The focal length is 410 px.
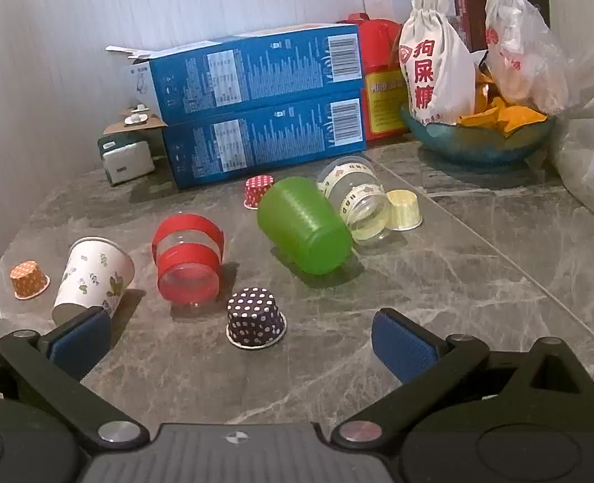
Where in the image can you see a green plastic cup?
[303,232]

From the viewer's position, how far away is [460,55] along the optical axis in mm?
489

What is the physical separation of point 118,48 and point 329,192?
1.839 ft

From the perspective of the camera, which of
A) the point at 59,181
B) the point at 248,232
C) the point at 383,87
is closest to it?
the point at 248,232

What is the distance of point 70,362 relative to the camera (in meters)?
0.090

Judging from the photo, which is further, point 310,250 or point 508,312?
point 310,250

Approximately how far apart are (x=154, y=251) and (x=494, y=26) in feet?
1.642

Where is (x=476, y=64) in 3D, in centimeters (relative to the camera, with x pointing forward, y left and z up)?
(59.0, -30.6, 28.3)

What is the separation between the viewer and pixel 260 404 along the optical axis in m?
0.269

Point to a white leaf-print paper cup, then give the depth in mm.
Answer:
[93, 279], 329 mm

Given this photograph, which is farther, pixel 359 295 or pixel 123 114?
pixel 123 114

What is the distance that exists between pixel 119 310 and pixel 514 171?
52.5 centimetres

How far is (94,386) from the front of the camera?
11.34 inches

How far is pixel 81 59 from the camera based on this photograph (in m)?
0.674

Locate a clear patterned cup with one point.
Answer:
(355, 199)

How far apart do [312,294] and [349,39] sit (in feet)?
1.328

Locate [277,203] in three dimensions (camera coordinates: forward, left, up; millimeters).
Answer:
(390, 19, 36)

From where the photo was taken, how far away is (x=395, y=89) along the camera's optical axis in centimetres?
65.3

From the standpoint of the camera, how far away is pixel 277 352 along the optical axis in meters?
0.310

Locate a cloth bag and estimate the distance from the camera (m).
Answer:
(435, 66), 0.491 m

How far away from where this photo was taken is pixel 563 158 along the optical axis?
442 millimetres
